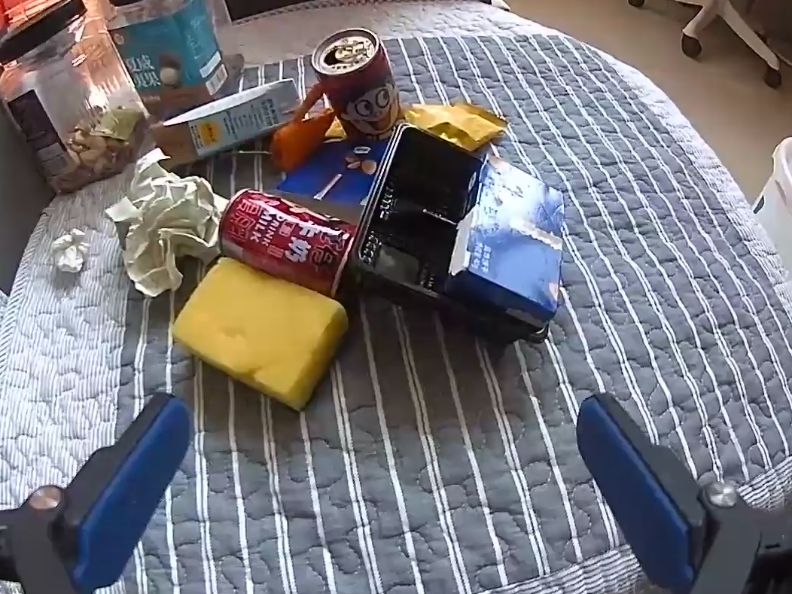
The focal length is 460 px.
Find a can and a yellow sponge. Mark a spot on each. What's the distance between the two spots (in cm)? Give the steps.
Can: pixel (298, 245), depth ≈ 25.7 cm
Yellow sponge: pixel (257, 326), depth ≈ 24.3 cm
Difference in the image plane ≈ 4.9 cm
Depth difference = 25.7 − 24.3 = 1.4 cm
Distance = √(difference in the image plane² + depth difference²) = √(4.9² + 1.4²) = 5.1 cm
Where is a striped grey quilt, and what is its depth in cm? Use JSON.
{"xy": [424, 523], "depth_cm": 20.8}
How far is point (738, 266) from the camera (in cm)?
28.4
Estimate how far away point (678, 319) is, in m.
0.264
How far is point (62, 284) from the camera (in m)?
0.305
